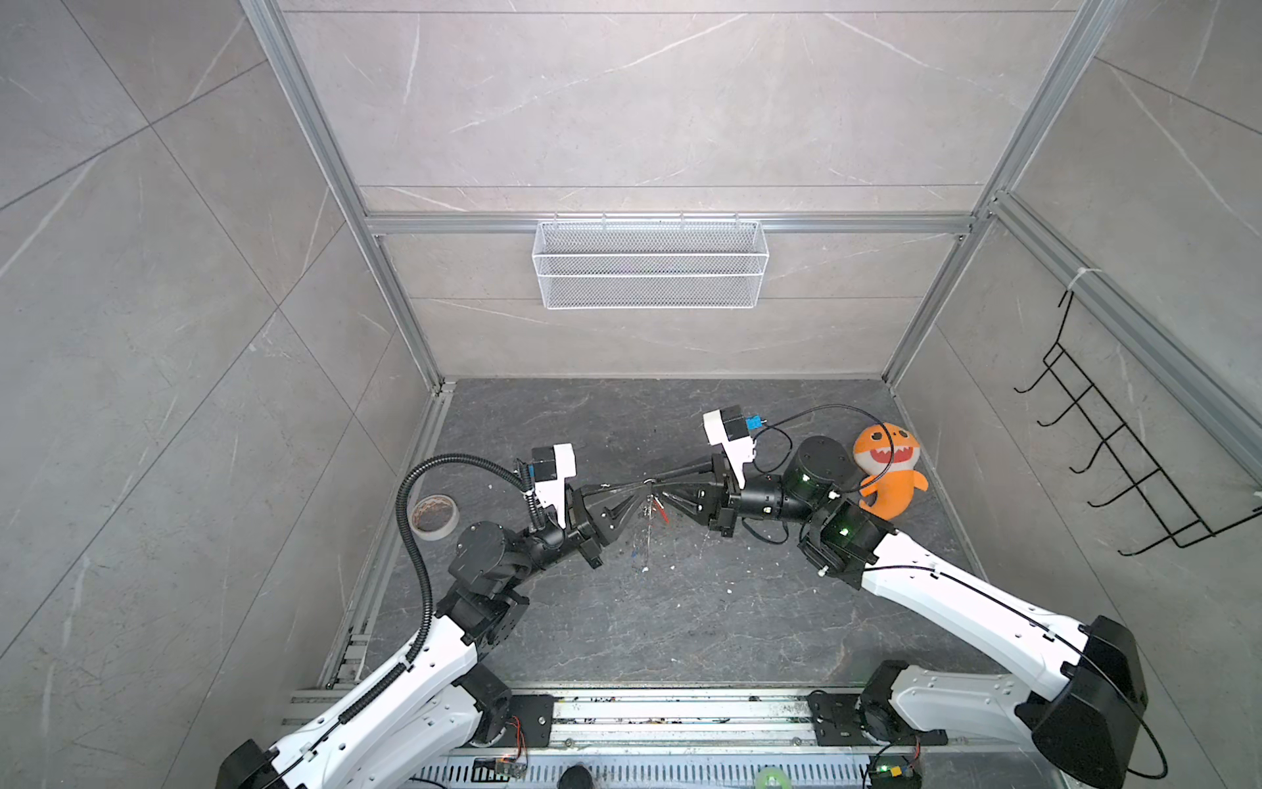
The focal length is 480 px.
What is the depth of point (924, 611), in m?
0.50
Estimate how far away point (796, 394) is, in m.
1.20
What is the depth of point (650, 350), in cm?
119.2
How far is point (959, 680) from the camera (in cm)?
57.0
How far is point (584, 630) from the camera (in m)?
0.84
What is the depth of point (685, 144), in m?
0.83
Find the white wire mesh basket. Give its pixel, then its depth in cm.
(605, 275), 94.6 cm
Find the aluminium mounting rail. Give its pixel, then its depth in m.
(622, 739), 0.743 m
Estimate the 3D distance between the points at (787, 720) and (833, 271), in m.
0.86
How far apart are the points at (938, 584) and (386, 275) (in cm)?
108.3
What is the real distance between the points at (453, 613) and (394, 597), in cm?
42.9
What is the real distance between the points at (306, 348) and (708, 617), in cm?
82.7
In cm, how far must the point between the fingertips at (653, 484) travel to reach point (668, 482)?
2.6
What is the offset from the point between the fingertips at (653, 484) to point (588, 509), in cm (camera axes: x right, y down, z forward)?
-7.5, 2.3, -4.5
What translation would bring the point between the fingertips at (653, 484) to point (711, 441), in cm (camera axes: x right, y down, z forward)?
6.6, -5.5, -4.8
